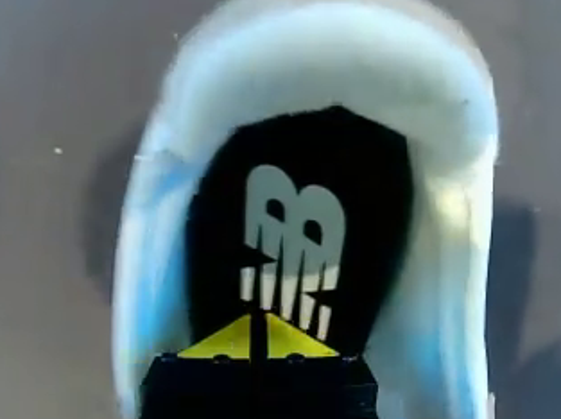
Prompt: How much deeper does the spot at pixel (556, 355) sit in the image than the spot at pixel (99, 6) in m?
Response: 0.028

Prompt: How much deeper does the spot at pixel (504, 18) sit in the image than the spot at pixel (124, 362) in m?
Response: 0.066

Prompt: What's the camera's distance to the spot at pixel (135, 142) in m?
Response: 0.154

